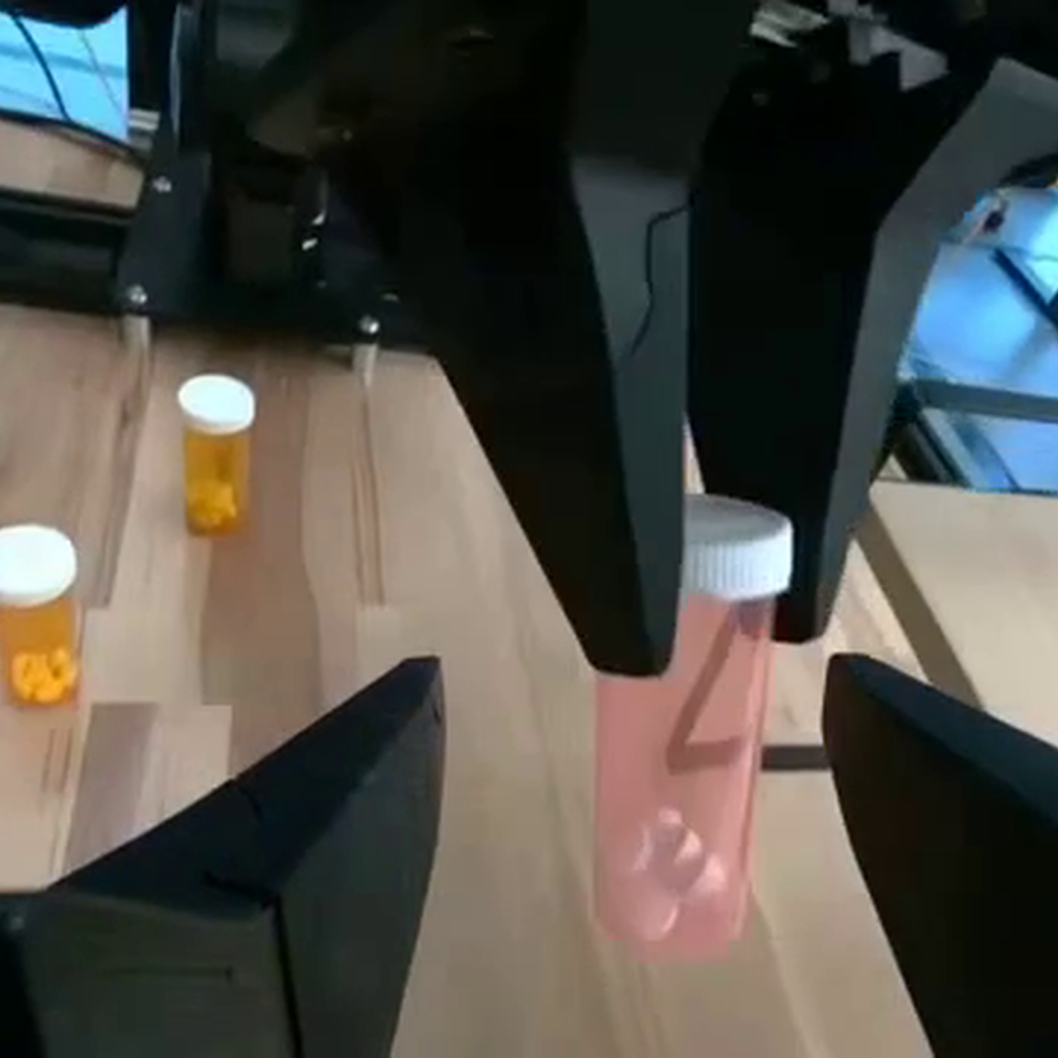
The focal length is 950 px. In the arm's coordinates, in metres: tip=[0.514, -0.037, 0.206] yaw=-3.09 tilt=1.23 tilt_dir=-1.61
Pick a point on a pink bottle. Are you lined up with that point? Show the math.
Pink bottle: at (686, 771)
Where the gripper would land if lowered straight down: (652, 690)
Gap right in the image ≈ 0.011 m
Gap up in the image ≈ 0.003 m
Image right, in the arm's axes = (cos(yaw), sin(yaw)) = (cos(-3.09), sin(-3.09)) = (-0.999, -0.052)
Image up, in the arm's axes = (-sin(yaw), cos(yaw)) = (0.052, -0.999)
Move = gap right · image right + gap up · image up = 0.011 · (-0.999, -0.052) + 0.003 · (0.052, -0.999) = (-0.011, -0.004) m
New position = tip + move = (0.514, -0.037) + (-0.011, -0.004) = (0.503, -0.041) m
Length of the move = √((-0.011)² + (-0.004)²) = 0.012 m
Lined up (within 0.02 m)? 0.012 < 0.02, so yes
